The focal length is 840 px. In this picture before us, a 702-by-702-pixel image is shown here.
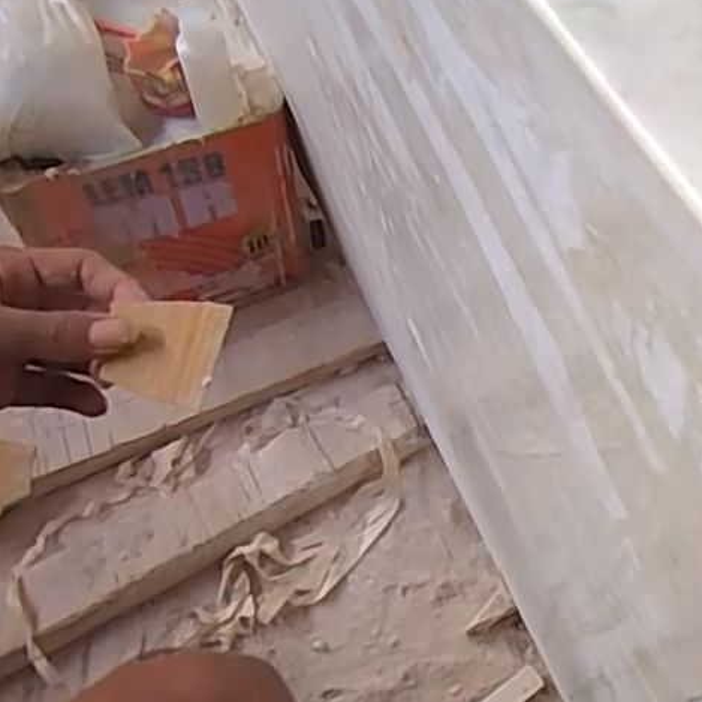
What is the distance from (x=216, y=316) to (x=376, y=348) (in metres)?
0.492

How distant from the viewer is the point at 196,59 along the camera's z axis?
61.4 cm

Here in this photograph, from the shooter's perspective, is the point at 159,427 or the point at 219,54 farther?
the point at 159,427

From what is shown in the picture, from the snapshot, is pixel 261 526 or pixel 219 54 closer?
pixel 219 54

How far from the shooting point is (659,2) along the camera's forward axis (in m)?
0.112

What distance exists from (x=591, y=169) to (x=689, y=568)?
3.78 inches

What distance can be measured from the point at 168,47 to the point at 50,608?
1.512 ft

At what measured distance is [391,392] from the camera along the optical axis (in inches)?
31.47

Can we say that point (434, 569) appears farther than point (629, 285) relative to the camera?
Yes

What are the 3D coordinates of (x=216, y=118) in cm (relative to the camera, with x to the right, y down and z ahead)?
(-10.5, -18.4, 66.2)

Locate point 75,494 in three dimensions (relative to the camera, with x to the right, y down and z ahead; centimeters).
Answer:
(-24.7, 12.7, 80.9)

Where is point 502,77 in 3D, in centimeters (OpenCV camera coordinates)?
(2.7, -4.9, 14.5)

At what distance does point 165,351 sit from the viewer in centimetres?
36.6

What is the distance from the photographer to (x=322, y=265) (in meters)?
0.934

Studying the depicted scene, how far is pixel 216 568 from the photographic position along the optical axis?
2.455 feet

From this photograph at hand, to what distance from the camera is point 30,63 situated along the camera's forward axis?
2.123 ft

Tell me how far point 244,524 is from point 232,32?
42.8 cm

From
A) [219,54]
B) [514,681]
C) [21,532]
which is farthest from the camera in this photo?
[21,532]

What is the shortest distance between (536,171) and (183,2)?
0.696 m

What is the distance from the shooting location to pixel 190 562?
29.03 inches

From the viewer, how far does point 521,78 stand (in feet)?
0.449

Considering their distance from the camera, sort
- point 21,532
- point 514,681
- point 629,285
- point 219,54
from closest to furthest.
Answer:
1. point 629,285
2. point 219,54
3. point 514,681
4. point 21,532

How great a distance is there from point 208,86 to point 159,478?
1.206 ft
